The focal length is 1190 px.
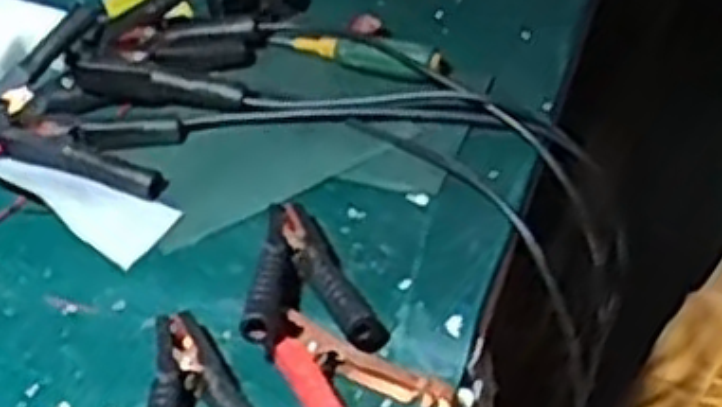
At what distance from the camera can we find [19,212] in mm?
892

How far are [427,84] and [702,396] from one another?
1.780 feet

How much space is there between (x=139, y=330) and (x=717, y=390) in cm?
73.4

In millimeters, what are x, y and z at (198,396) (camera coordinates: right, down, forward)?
(-104, 123, 752)

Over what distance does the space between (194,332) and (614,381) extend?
680 millimetres

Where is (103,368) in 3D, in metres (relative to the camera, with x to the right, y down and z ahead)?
(-0.172, 0.110, 0.785)

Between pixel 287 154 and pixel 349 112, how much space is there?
6.7 cm

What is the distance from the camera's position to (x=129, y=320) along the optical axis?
0.814 meters

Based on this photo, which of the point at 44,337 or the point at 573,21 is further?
the point at 573,21

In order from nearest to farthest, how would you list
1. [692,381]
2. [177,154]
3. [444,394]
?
1. [444,394]
2. [177,154]
3. [692,381]

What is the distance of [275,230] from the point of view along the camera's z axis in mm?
824

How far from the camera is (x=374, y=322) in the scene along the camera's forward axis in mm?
784

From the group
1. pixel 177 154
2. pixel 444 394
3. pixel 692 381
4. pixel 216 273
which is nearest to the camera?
pixel 444 394

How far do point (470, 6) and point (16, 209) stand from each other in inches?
17.56

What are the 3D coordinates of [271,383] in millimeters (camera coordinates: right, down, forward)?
(-58, 117, 771)

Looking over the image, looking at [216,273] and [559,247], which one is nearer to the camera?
[216,273]

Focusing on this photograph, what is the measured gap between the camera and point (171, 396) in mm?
726

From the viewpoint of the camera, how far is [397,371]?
74.3cm

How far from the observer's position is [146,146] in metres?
0.928

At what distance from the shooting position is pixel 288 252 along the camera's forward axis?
32.07 inches

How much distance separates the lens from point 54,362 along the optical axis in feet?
2.588

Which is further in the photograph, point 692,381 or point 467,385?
point 692,381

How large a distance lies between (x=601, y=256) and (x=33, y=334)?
0.452 m
